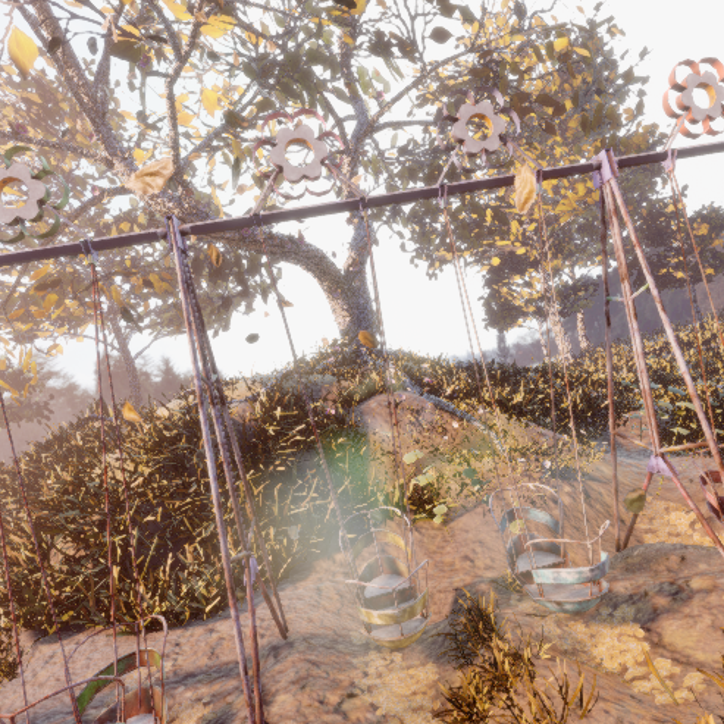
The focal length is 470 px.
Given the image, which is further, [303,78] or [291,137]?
[303,78]

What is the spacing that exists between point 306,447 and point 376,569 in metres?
5.24

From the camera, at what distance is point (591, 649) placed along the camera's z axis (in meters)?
5.87

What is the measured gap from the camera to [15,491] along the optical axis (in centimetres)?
1833

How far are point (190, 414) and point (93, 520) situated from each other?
10.7 ft

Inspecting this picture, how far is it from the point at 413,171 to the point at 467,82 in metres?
12.8

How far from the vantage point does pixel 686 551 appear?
7283mm

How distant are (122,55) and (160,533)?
13.1 meters

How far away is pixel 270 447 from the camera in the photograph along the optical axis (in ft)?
39.8

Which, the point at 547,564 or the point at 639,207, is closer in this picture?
the point at 547,564

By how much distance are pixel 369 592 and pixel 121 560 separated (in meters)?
6.83

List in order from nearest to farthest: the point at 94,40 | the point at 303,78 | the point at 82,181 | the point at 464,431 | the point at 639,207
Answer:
the point at 94,40 < the point at 464,431 < the point at 303,78 < the point at 82,181 < the point at 639,207

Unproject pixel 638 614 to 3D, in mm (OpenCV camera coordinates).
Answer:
(3847, 3523, 6034)

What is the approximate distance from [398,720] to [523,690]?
1557mm

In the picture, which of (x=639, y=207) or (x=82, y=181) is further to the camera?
(x=639, y=207)

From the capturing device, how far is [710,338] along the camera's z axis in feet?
104

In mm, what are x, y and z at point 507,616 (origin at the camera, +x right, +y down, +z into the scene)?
(2130, 3719, 6434)

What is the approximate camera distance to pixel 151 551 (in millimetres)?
10186

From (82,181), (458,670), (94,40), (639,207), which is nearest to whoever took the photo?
(458,670)

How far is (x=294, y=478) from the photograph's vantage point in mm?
12141

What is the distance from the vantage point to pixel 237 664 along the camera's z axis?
7183 millimetres

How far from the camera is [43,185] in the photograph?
620 cm

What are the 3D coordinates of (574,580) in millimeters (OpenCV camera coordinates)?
(2744, 2823, 5658)
